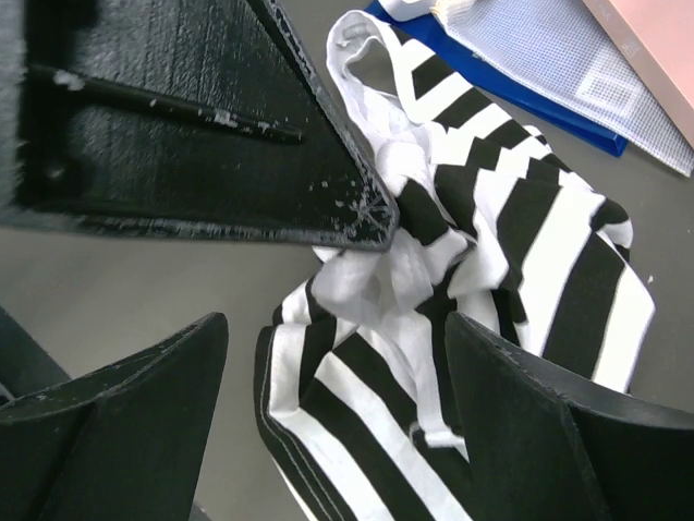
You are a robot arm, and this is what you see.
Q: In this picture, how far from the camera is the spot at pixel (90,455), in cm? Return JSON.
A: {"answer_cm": 6.7}
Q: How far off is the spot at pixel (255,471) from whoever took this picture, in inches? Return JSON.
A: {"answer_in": 10.1}
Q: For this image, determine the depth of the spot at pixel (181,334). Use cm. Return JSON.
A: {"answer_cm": 12.0}
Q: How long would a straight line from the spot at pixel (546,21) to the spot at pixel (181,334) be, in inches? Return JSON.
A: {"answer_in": 15.8}
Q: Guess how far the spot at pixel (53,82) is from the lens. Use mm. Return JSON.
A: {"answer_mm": 65}
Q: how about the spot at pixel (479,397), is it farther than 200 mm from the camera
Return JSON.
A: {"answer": false}
